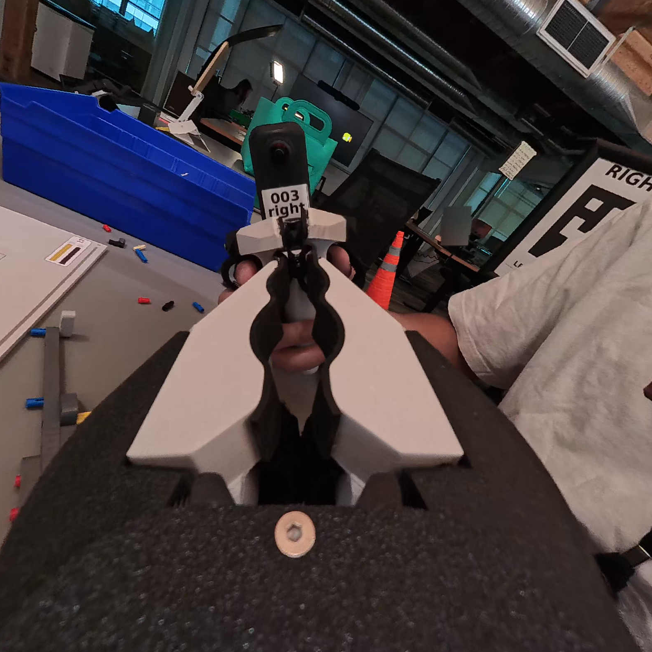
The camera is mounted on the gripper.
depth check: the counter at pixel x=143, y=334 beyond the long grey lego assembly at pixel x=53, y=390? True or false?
true
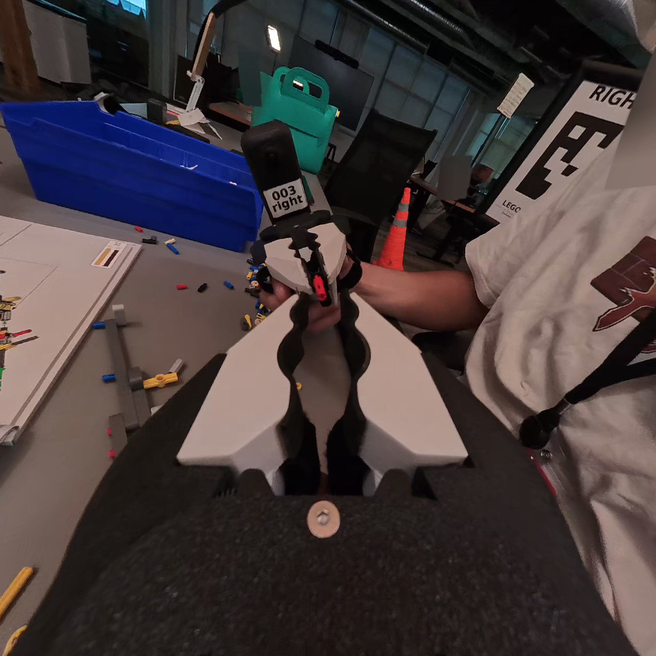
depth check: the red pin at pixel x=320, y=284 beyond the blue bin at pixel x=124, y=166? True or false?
false
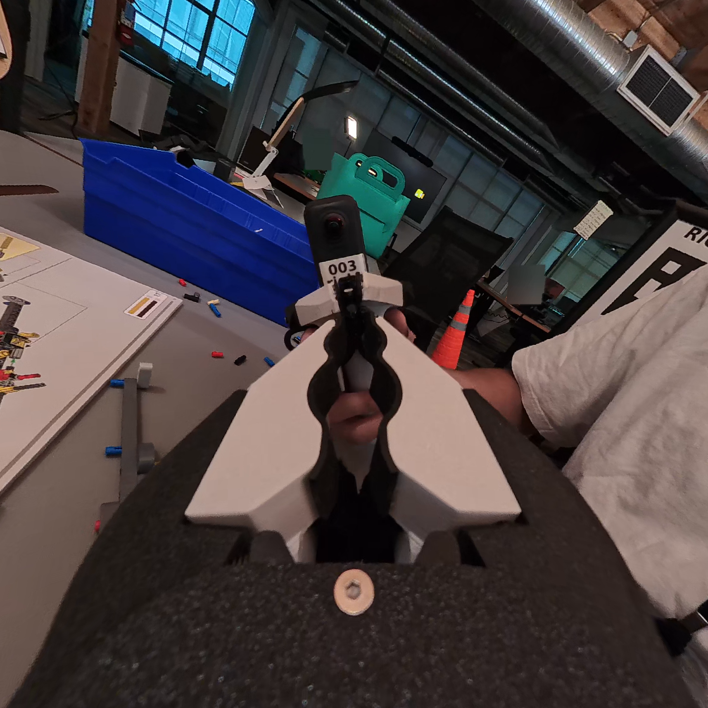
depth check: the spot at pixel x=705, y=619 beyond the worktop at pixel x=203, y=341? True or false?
false
